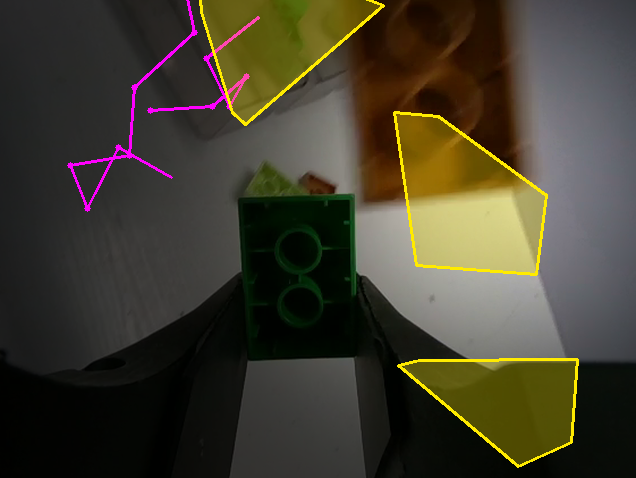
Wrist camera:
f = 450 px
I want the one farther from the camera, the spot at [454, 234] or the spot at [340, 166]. the spot at [454, 234]
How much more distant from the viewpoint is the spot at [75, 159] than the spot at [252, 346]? 165 millimeters
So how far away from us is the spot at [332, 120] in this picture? 434 millimeters
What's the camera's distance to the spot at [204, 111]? 325 millimeters
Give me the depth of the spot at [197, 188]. 340 millimeters
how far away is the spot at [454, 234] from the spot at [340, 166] 169 millimeters
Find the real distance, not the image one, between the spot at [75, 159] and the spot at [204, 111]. 94 millimeters
